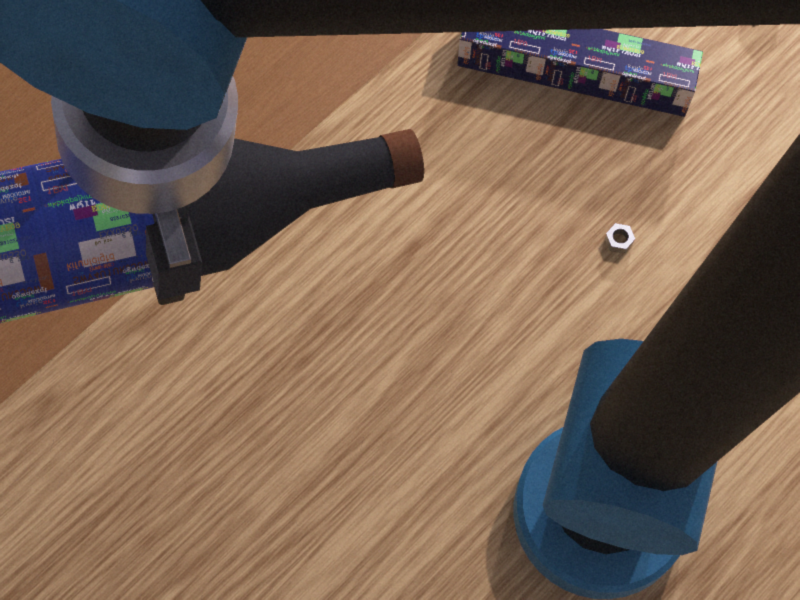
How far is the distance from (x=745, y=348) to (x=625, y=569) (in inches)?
16.97

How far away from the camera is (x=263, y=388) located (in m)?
1.106

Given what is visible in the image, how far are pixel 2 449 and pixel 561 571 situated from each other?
41.5cm

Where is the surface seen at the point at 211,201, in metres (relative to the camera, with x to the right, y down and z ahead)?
(-0.096, -0.050, 0.756)

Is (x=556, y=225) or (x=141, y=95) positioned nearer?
(x=141, y=95)

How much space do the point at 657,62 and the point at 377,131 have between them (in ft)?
0.742

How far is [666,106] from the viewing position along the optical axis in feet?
3.878

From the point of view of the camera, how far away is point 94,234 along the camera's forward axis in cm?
74.2

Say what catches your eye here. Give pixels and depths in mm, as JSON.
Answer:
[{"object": "bottle", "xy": [229, 221], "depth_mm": 761}]

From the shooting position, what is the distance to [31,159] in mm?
2150

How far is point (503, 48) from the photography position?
1.163 m

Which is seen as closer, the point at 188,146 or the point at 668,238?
the point at 188,146

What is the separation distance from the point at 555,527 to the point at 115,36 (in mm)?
629

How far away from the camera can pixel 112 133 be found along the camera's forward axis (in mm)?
628

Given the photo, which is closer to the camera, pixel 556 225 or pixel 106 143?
pixel 106 143

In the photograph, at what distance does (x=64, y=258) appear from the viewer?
74.0 cm

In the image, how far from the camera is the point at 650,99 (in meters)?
1.178

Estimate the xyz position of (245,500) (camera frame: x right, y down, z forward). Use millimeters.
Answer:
(-112, 145, 1076)
